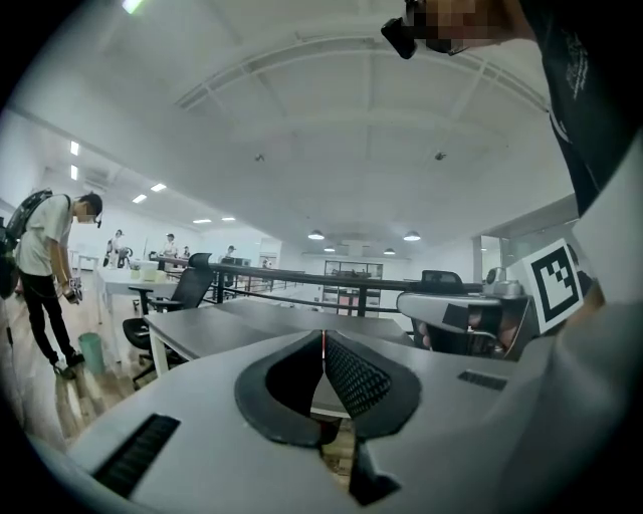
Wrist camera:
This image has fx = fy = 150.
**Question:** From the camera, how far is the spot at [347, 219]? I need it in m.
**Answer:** 5.253

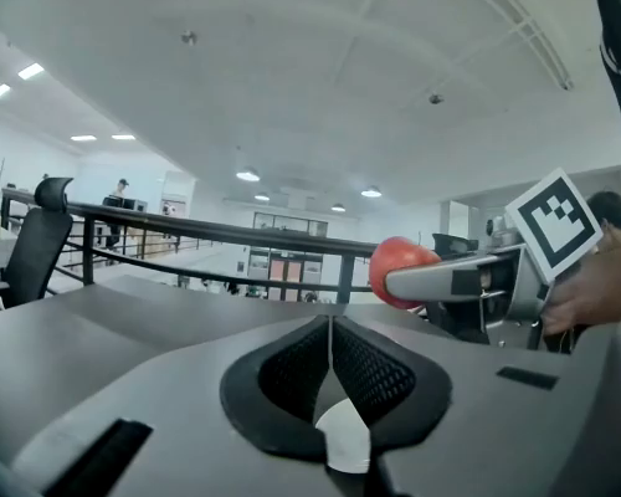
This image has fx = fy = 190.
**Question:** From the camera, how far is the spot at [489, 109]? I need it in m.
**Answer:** 1.782

